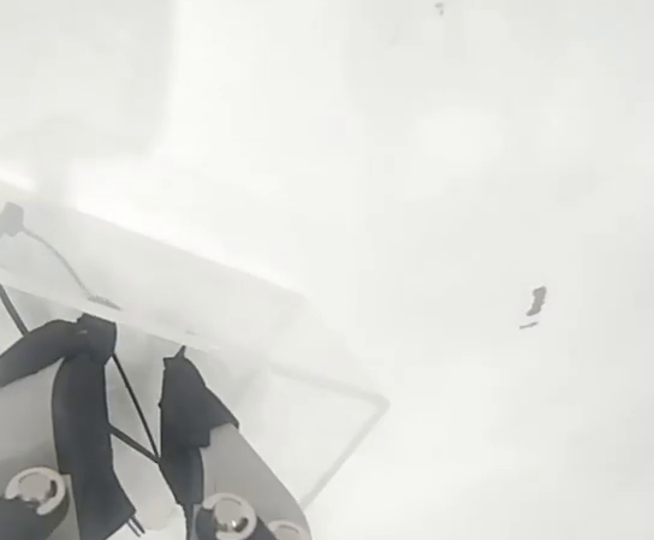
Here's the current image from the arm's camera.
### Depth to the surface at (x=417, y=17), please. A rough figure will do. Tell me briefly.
0.13 m from the camera.

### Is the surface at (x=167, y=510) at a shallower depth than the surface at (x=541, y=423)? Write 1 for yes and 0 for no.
1

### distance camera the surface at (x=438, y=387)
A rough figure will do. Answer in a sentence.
The camera is 0.17 m from the surface at (x=438, y=387).

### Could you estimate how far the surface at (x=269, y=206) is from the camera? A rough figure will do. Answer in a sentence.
It's 0.13 m away.

